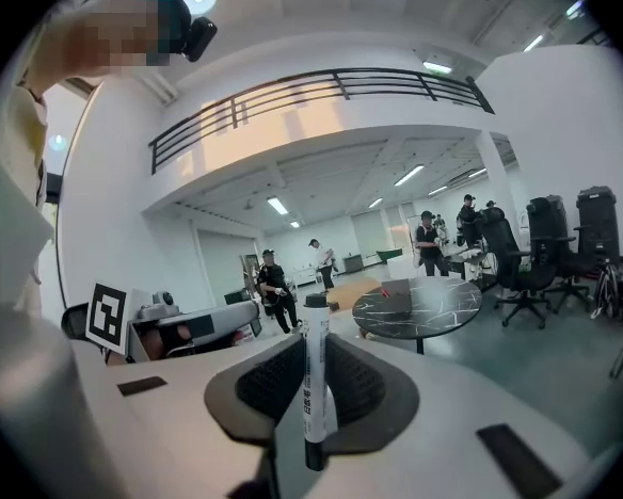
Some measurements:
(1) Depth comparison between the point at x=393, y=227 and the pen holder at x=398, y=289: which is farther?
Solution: The point at x=393, y=227 is the farther one.
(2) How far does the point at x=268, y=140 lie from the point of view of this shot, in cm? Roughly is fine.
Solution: The depth is 165 centimetres.
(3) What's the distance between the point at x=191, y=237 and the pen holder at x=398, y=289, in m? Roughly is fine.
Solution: Best guess: 3.62 metres.
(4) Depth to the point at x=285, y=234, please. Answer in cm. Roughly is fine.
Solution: Its depth is about 605 centimetres.
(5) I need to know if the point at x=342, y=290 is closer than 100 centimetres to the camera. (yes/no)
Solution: no
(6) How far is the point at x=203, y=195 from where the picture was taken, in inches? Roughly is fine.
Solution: About 102 inches.
